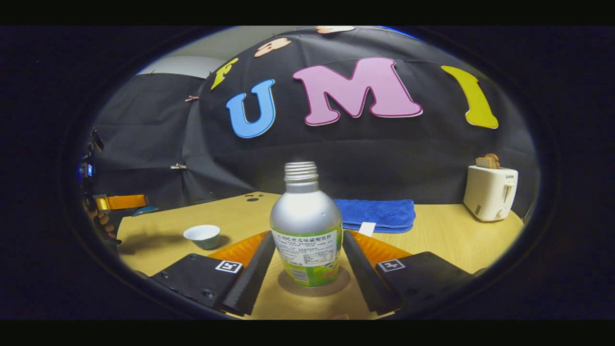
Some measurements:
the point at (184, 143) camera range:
71.6 cm
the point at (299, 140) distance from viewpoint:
49.6 cm
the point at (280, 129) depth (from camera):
51.4 cm
